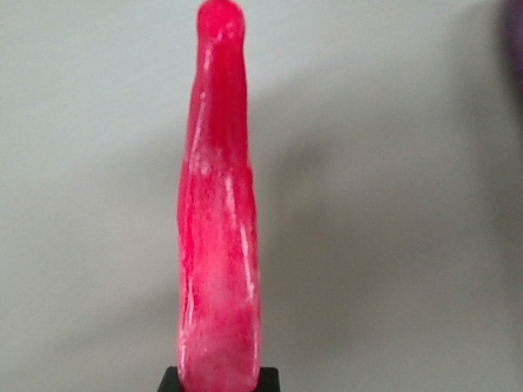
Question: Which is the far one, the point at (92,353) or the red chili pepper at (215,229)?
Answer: The point at (92,353) is deeper.

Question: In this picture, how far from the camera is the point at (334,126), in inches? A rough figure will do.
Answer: 9 inches or so.

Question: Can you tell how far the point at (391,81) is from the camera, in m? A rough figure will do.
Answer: 0.23 meters from the camera.

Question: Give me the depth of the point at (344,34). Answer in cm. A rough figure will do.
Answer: Around 22 centimeters.

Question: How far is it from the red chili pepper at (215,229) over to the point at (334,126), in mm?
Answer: Roughly 123 millimeters in a straight line.

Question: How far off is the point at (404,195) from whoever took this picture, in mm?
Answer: Estimated at 240 millimeters.

